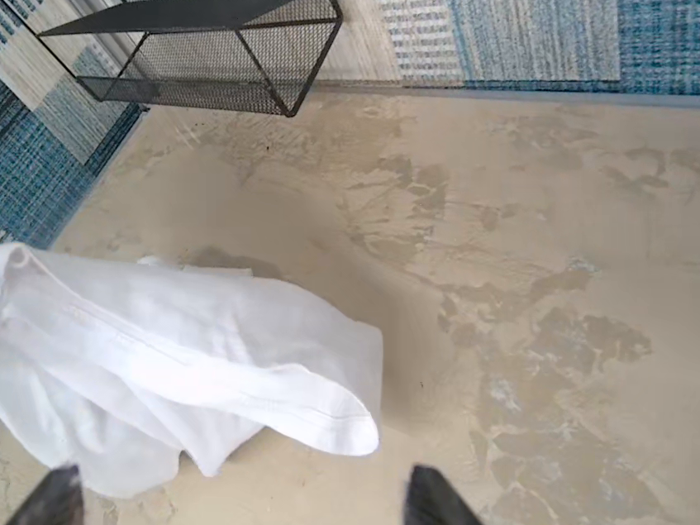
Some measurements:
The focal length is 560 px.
[request] Which is farther out, the spot at (342, 407) or the spot at (310, 80)?
[reply] When the spot at (342, 407) and the spot at (310, 80) are compared by camera distance, the farther is the spot at (310, 80).
[request] Estimate how far from the lens the spot at (302, 212) is. Report lengths in centimeters.
[reply] The range from the camera to the spot at (302, 212) is 54.6 centimetres.
[request] Depth to the spot at (436, 226), please. Report lengths in centimeters.
[reply] By my estimate, the spot at (436, 226) is 48.5 centimetres from the camera.
[request] Tell me which of the spot at (221, 508) and the spot at (17, 426) is more distant from the lens.
[reply] Comparing how far the spot at (221, 508) and the spot at (17, 426) are from the camera, the farther is the spot at (221, 508).
